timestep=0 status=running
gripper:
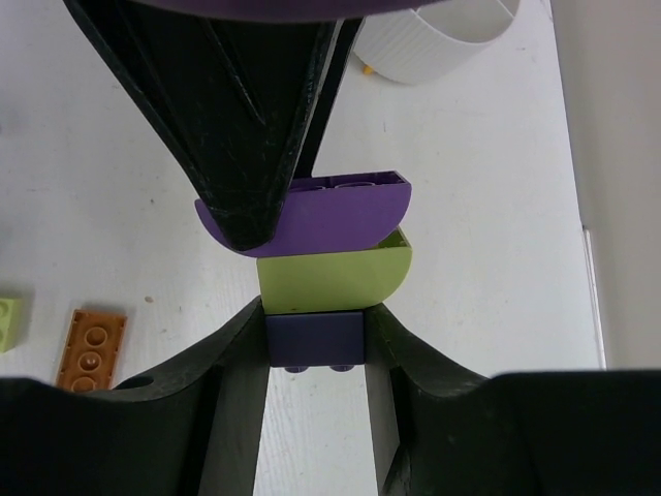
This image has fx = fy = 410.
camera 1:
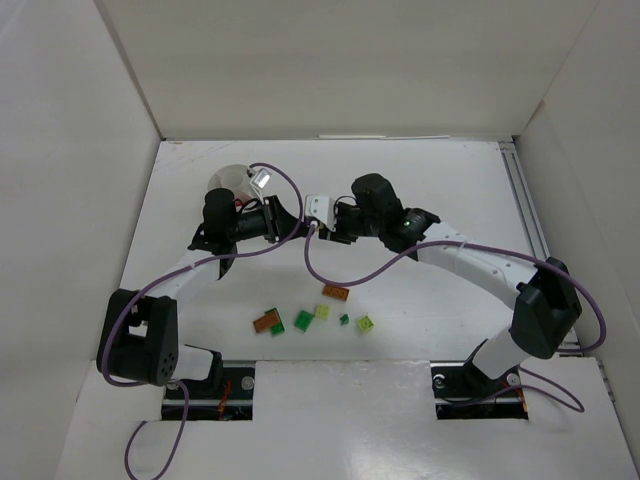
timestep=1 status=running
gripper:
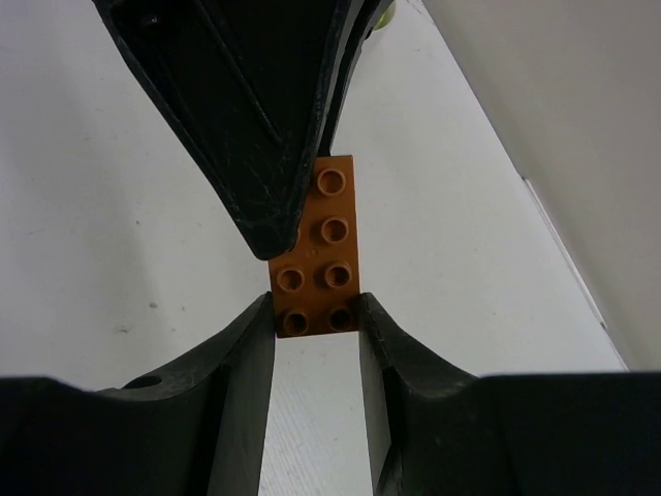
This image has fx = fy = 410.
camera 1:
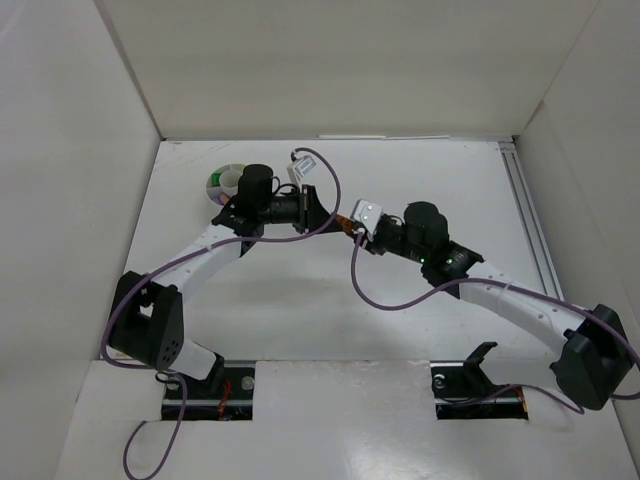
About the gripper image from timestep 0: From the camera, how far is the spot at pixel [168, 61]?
Maybe 8.9 cm.
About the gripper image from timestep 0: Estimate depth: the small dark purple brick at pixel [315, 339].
That's 13.3 cm.
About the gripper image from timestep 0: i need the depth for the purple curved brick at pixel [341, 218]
Its depth is about 12.2 cm.
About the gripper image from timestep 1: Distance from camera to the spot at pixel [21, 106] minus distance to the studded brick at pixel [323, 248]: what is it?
About 18.7 cm further away.
